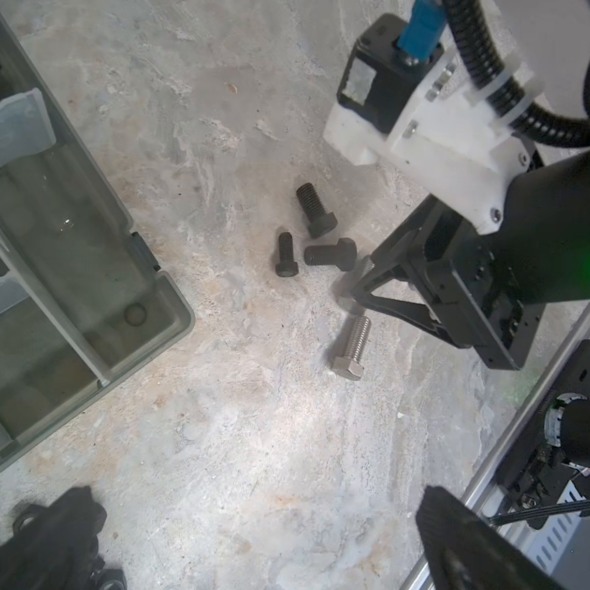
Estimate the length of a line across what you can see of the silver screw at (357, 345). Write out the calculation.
Physical size: about 5.1 cm
Opposite edges: (344, 377), (369, 319)
Apparent size = sqrt((369 - 344)^2 + (377 - 319)^2) = 63 px
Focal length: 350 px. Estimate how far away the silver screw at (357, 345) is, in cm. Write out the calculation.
Depth = focal length * physical size / apparent size = 350 * 5.1 / 63 = 28.3 cm
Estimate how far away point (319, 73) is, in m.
0.316
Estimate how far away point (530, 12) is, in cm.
41.1
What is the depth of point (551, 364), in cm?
37.8
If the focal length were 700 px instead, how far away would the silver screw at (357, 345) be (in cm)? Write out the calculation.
Depth = focal length * physical size / apparent size = 700 * 5.1 / 63 = 56.7 cm
